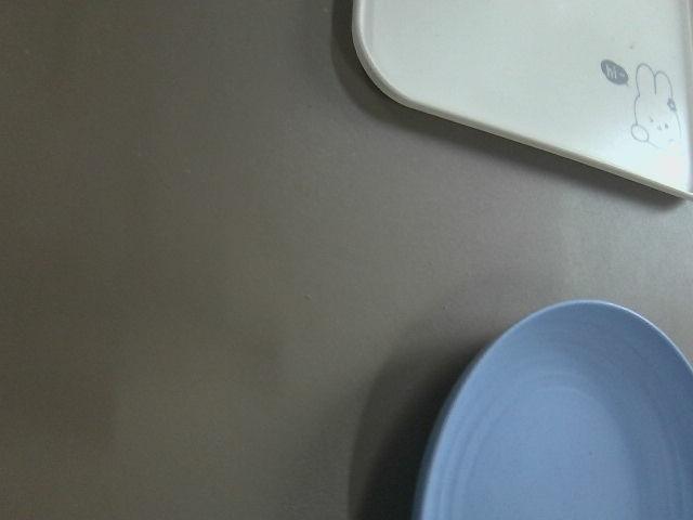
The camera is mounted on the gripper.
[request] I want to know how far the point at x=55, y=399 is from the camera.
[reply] 0.177m
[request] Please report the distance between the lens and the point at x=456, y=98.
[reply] 0.277m
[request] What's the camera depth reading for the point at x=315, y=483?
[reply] 0.214m
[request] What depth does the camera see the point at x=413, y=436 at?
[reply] 0.238m
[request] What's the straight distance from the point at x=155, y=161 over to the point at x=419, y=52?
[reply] 0.152m
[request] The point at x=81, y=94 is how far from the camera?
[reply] 0.194m
